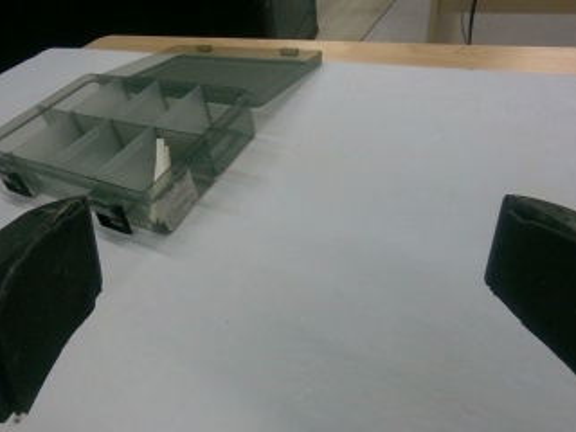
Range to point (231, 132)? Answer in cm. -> 29.6 centimetres or so.
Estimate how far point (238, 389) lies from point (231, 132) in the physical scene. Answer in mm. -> Somewhere around 187 millimetres.
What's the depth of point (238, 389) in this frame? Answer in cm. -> 17.7 centimetres.
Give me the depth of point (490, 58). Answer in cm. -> It's about 40.7 centimetres away.
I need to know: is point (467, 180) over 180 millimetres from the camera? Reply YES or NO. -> YES
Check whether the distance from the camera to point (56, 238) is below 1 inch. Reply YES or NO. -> NO
